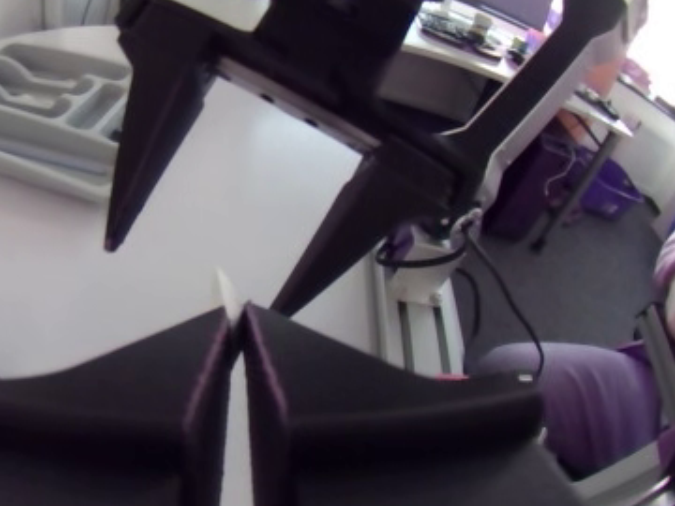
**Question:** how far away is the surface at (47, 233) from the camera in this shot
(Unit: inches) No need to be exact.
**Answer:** 15

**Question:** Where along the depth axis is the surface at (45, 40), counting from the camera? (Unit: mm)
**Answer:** 632

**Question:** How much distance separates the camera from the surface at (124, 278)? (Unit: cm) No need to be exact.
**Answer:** 37

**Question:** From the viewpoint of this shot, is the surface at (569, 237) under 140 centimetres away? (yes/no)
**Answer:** no

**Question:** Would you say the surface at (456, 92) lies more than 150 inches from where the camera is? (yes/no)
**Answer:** no

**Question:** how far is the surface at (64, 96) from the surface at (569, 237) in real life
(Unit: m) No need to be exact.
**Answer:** 2.33

